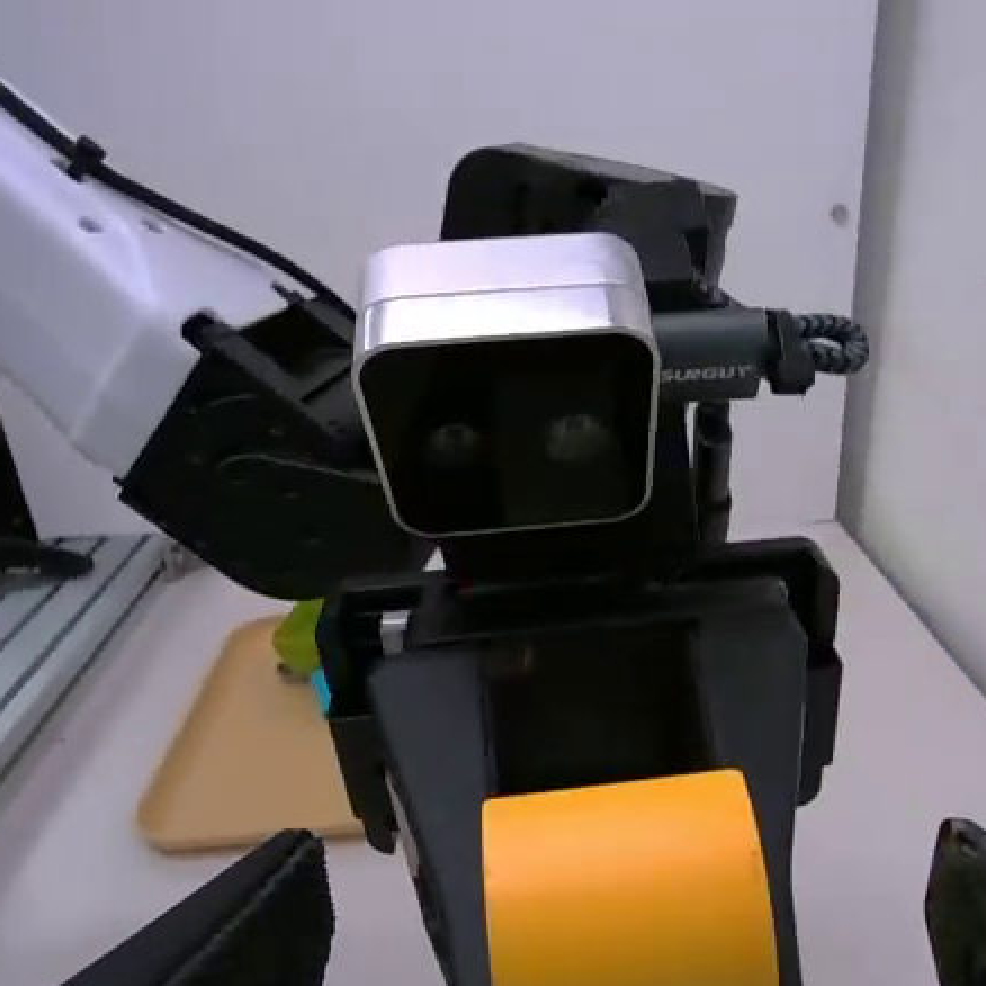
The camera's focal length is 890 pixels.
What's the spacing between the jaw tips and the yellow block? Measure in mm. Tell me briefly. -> Close to 3 mm.
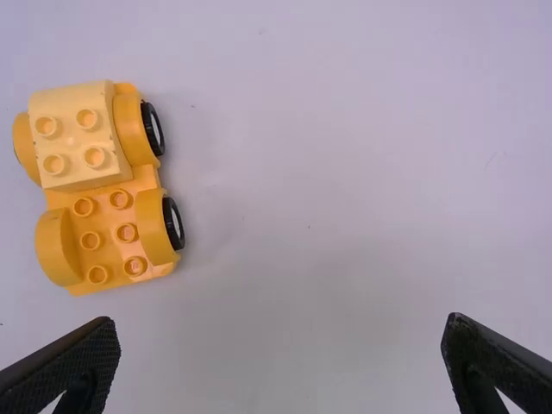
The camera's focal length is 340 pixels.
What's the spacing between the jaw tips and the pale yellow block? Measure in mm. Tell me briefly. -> Close to 108 mm.
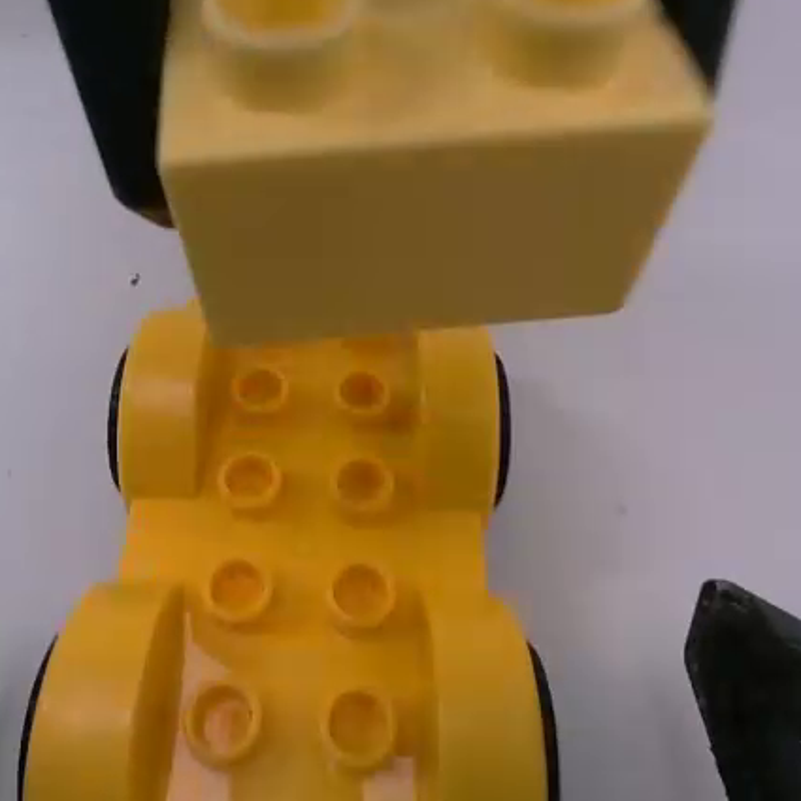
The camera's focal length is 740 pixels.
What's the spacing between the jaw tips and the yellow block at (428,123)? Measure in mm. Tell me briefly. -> Close to 70 mm.
